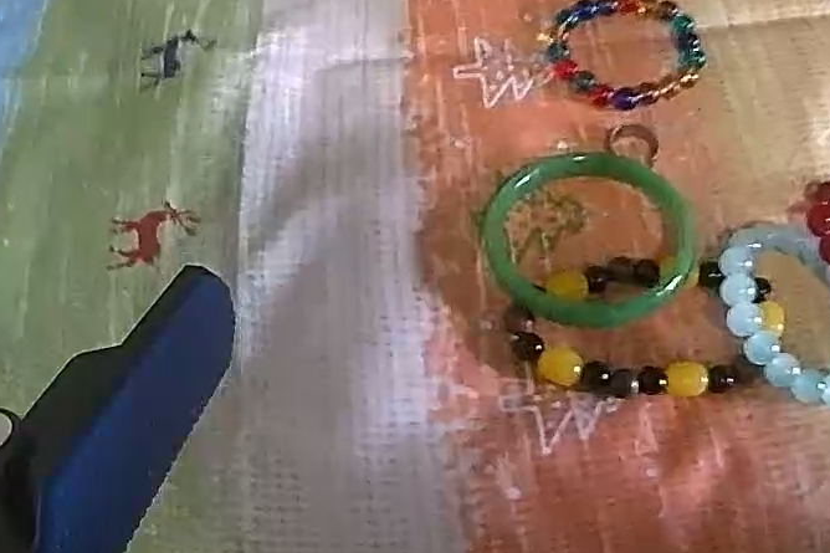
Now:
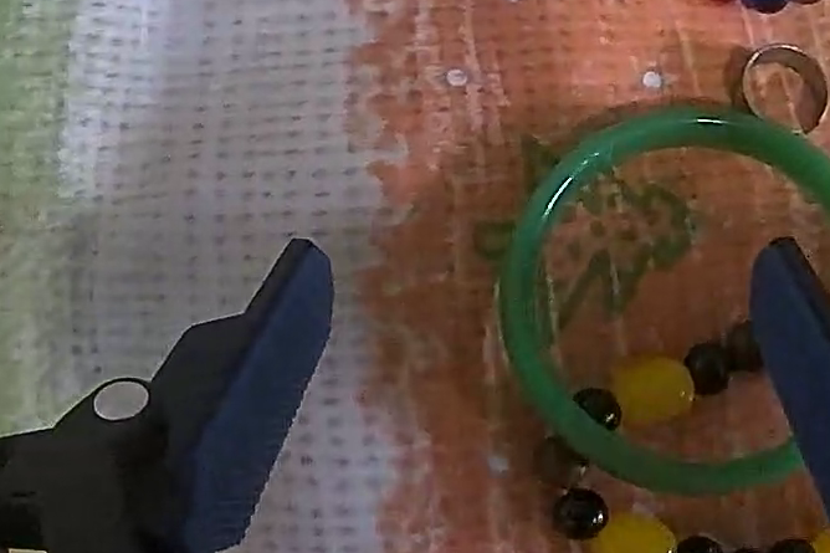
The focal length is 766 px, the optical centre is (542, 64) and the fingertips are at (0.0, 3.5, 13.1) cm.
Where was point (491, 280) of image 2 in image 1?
[478, 236]
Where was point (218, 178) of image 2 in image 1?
[336, 189]
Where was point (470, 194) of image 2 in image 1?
[468, 196]
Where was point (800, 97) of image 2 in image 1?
[645, 150]
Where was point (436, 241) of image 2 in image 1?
[452, 217]
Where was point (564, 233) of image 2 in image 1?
[516, 217]
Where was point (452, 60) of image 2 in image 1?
[457, 136]
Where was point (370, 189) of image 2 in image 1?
[418, 193]
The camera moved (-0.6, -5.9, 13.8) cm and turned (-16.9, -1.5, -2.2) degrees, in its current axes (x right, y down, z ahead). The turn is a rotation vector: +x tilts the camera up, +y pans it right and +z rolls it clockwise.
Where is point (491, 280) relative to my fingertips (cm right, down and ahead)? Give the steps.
In image 1: (478, 236)
Lens distortion: small
Without the rotation = (478, 236) rotated by (16.9, 1.5, 2.2) degrees = (497, 5)
Shift in y = 5 - 280 = -275 px
Pixels from centre = 5 - 64 = -59 px
Depth = (focal length * move down - pixels from centre * move ahead) / shift = (766 * (-5.9) - (-59) * 13.8) / (-275) = (-4519.4 - (-814.2)) / (-275) = -3705.2 / (-275) = 13.5 cm
Right of the camera = (x - centre x) * depth / focal length = (491 - 542) * 13.5 / 766 = -0.9 cm
Down from the camera = (y - centre y) * depth / focal length = (280 - 64) * 13.5 / 766 = 3.8 cm
From the fingertips = (right, down, depth) - fingertips = (-0.9, 3.8, 13.5) - (0.0, 3.5, 13.1) = (-0.9, 0.3, 0.4) cm
Would closing now pinch that exact spot? yes
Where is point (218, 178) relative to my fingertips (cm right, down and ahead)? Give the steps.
In image 1: (336, 189)
Lens distortion: noticeable, but triangulation still works here
Without the rotation = (336, 189) rotated by (16.9, 1.5, 2.2) degrees = (358, -46)
Shift in y = -46 - 178 = -224 px
Pixels from centre = -46 - 64 = -110 px
Depth = (focal length * move down - pixels from centre * move ahead) / shift = (766 * (-5.9) - (-110) * 13.8) / (-224) = (-4519.4 - (-1518)) / (-224) = -3001.4 / (-224) = 13.4 cm
Right of the camera ~ -6.1 cm
Down from the camera ~ 2.2 cm
From the fingertips = (right, down, depth) - fingertips = (-6.1, 2.2, 13.4) - (0.0, 3.5, 13.1) = (-6.1, -1.3, 0.3) cm
Would closing now pinch that exact spot? no
